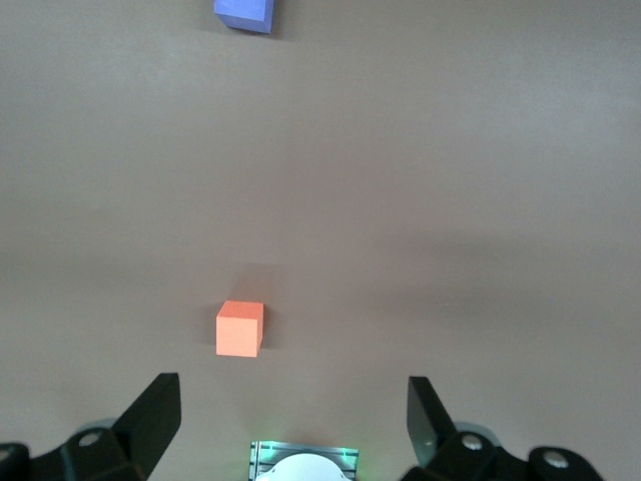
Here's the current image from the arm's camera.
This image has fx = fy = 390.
**tool tip to the orange cube at [240, 330], distance please
In cm, please. Round it.**
Close to 42 centimeters.

